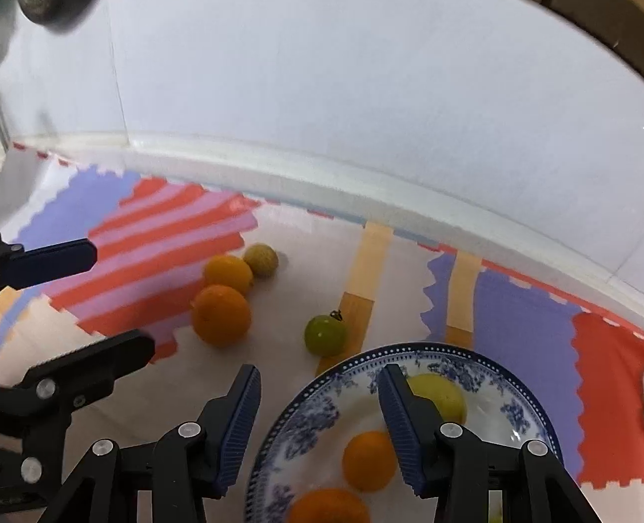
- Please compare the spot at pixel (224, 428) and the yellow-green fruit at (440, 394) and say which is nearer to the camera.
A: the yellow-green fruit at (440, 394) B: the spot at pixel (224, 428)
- B
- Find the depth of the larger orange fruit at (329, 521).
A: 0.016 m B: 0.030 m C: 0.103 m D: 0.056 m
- C
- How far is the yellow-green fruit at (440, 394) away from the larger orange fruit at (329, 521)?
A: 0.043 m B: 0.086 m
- B
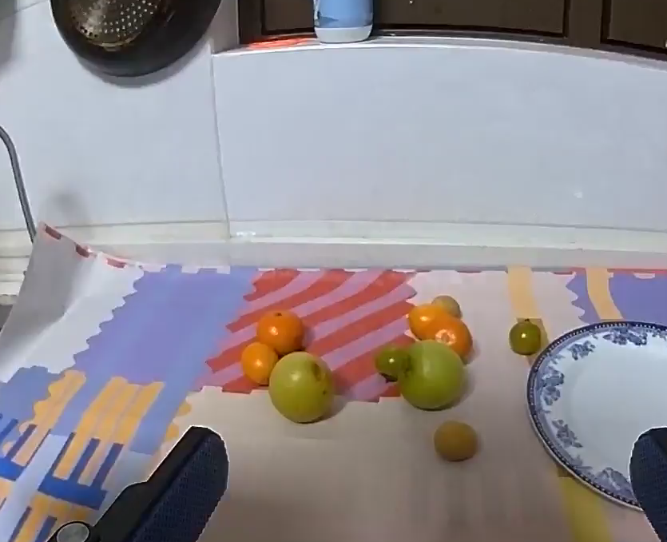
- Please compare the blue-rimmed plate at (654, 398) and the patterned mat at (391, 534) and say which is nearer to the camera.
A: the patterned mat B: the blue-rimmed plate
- A
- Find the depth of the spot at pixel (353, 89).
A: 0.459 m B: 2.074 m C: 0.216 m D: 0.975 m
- A
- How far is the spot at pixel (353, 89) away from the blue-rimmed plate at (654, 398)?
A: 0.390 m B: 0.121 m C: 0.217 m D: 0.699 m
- A
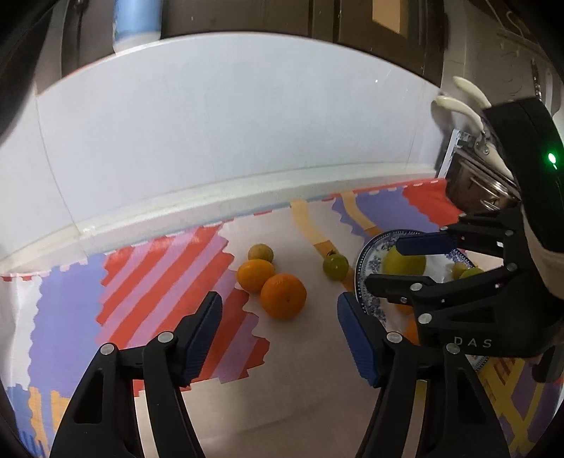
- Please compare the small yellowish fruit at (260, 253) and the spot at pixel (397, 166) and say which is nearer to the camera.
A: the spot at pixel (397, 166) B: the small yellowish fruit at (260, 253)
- B
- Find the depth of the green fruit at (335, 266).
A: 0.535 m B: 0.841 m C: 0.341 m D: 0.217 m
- D
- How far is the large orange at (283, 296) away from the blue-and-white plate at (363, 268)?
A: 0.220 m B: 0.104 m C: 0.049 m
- B
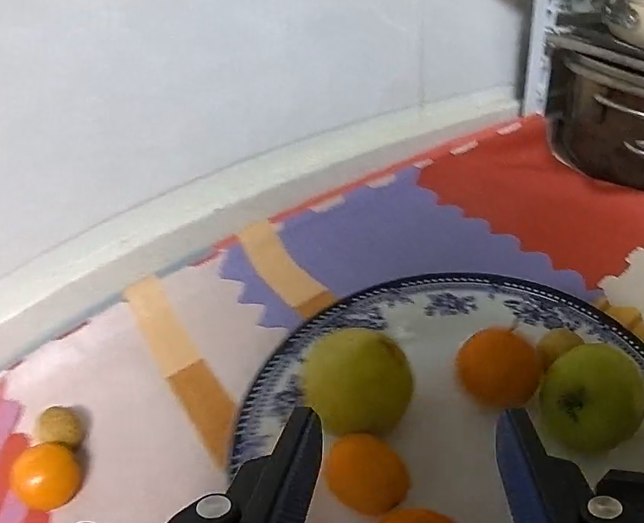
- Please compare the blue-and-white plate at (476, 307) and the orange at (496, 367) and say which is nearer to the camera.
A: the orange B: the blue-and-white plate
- A
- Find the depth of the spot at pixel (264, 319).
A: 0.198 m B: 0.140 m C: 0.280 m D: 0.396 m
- C
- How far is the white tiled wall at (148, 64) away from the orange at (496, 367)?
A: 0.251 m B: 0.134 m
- A
